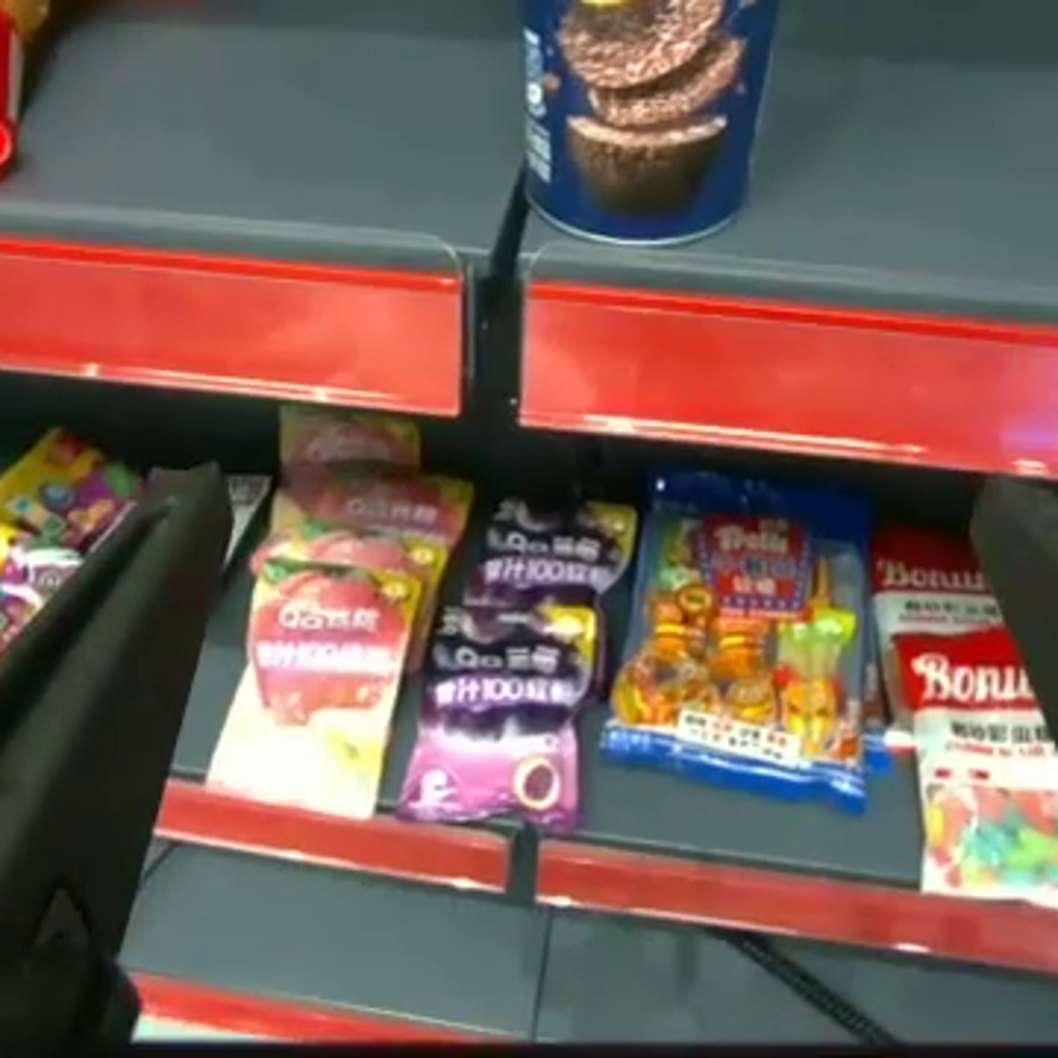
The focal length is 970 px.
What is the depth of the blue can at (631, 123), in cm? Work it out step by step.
Real size ≈ 6.1 cm
Endpoints: (527, 123), (756, 123)
Apparent size = 756 - 527 = 229 px
Depth = focal length * real size / apparent size = 970 * 6.1 / 229 = 25.8 cm
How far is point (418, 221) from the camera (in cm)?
28.4
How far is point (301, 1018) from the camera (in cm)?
88.4
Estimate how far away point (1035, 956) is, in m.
0.568
